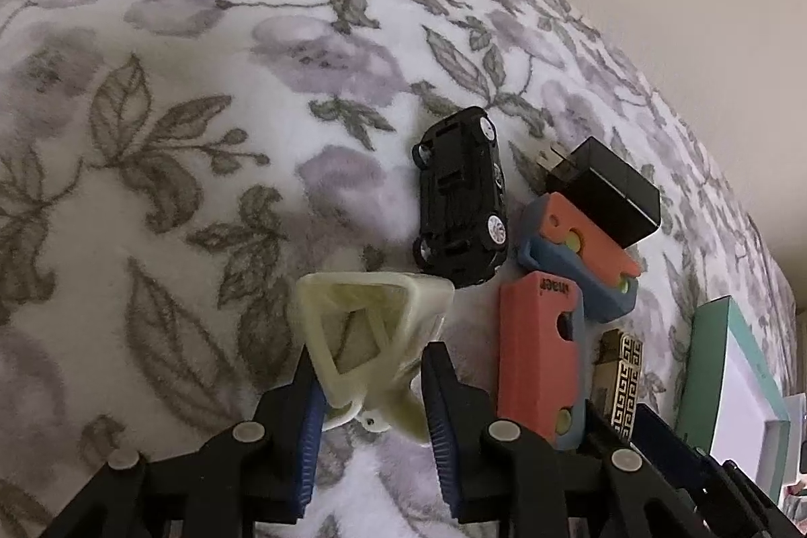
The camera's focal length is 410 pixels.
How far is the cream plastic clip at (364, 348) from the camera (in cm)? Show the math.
True size: about 4.5 cm
Edges: (355, 417), (376, 272)
Size in the image = sqrt((376 - 355)^2 + (417 - 272)^2) = 147 px
Depth = focal length * true size / size in the image = 410 * 4.5 / 147 = 12.6 cm
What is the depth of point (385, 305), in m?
0.124
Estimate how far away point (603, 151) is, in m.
0.174
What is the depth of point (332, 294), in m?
0.122
